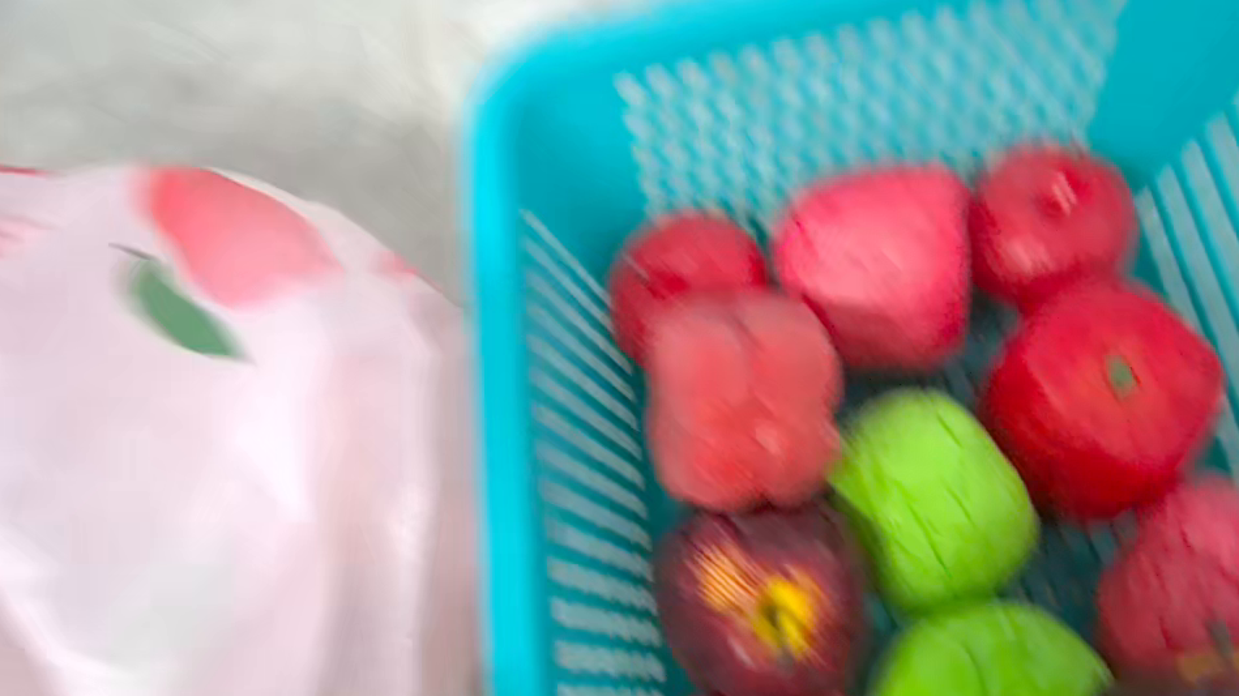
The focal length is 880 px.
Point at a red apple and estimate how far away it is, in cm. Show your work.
Location: (756, 573)
Edges: (658, 616), (863, 596)
Size in pixels = sqrt((863 - 658)^2 + (616 - 596)^2) = 206 px
Actual size: about 5.8 cm
Distance = focal length * actual size / size in pixels = 880 * 5.8 / 206 = 24.8 cm
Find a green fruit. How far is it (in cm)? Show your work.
Location: (931, 492)
Edges: (858, 534), (1009, 461)
Size in pixels = sqrt((1009 - 858)^2 + (534 - 461)^2) = 168 px
Actual size: about 4.9 cm
Distance = focal length * actual size / size in pixels = 880 * 4.9 / 168 = 25.7 cm
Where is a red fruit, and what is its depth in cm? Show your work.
Location: (1105, 383)
Edges: (1024, 476), (1181, 319)
Size in pixels = sqrt((1181 - 1024)^2 + (476 - 319)^2) = 222 px
Actual size: about 6.5 cm
Distance = focal length * actual size / size in pixels = 880 * 6.5 / 222 = 25.8 cm
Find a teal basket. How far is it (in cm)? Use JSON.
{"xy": [1174, 35], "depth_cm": 28.5}
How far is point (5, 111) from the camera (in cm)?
42.9
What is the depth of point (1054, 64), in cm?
30.3
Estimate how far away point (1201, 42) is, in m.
0.28
